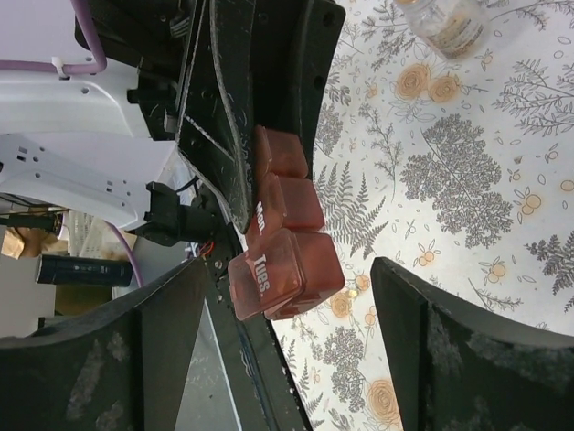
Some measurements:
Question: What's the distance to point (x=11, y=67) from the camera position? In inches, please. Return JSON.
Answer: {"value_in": 11.4}

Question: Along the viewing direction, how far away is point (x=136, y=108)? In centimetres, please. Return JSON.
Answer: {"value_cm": 29.6}

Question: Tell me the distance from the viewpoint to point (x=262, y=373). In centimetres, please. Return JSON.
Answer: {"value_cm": 48.1}

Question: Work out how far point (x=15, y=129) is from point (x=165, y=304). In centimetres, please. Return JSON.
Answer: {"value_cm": 30.1}

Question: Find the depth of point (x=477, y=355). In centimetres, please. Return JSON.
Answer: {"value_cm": 6.5}

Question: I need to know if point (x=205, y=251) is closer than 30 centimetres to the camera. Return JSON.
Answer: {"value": false}

